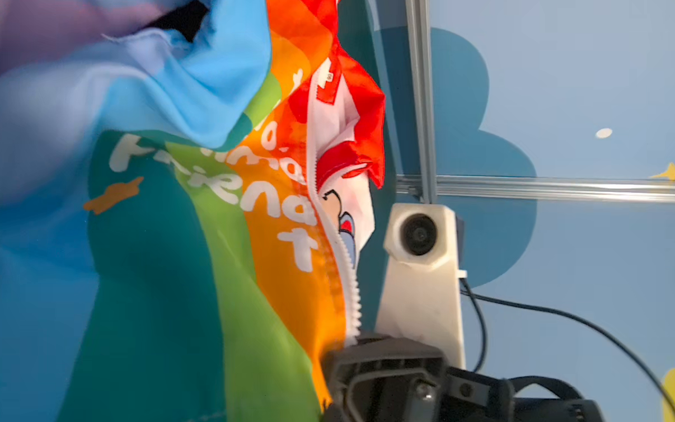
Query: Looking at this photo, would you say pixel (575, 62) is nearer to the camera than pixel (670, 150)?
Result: yes
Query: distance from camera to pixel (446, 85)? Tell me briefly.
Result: Depth: 701 millimeters.
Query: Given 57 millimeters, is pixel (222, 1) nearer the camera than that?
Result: no
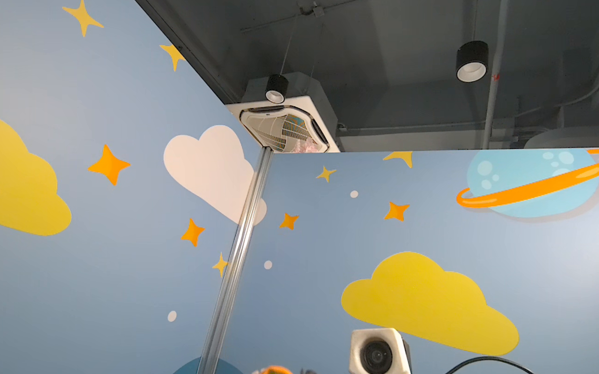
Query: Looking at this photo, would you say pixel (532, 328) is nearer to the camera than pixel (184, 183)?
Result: yes
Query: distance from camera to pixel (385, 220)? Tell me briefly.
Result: Depth: 760 millimeters.
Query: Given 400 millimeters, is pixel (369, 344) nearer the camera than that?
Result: yes
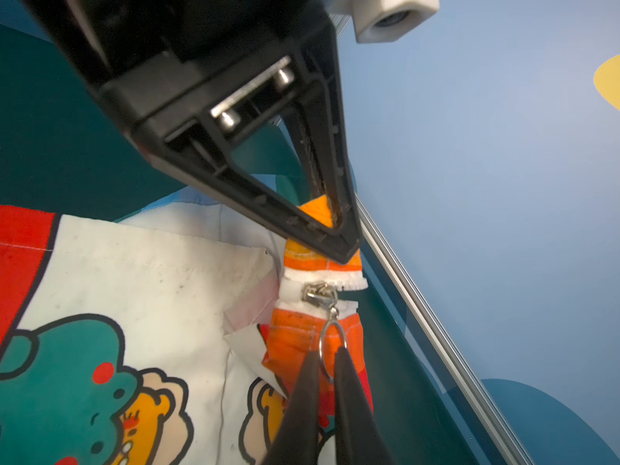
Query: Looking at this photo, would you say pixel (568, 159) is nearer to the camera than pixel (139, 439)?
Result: no
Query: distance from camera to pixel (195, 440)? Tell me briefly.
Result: Depth: 181 millimeters.
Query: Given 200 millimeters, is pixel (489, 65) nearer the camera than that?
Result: no
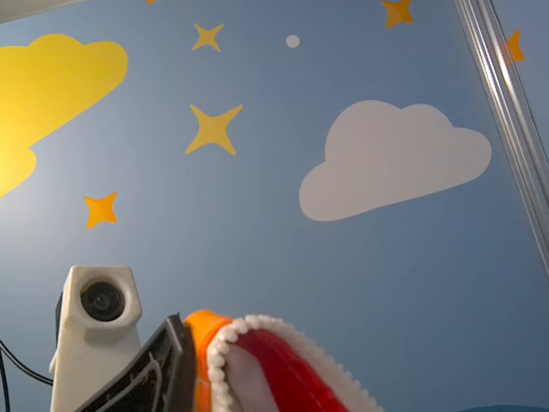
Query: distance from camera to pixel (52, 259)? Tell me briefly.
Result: Depth: 662 millimeters.
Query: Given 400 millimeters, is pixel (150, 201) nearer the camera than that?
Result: no
